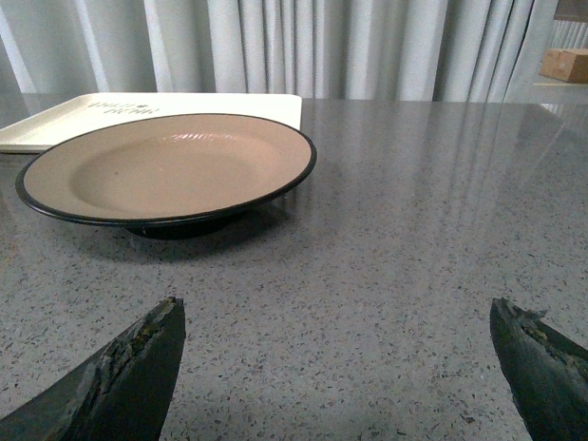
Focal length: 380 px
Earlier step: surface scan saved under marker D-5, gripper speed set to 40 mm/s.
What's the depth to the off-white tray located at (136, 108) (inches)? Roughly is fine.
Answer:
24
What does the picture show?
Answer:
A gripper's view of a grey speckled surface with a wide tan dish and a flat off-white object on the left, and a brown box-like object at the far right.
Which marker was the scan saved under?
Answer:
D-5
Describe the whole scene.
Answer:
A large round tan dish with a dark rim sits on a grey speckled surface, with a flat off-white object behind it. A brown box-like object is partly visible at the top right, in front of a pale wall. Two dark gripper fingers show at the bottom corners.
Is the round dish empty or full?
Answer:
Empty
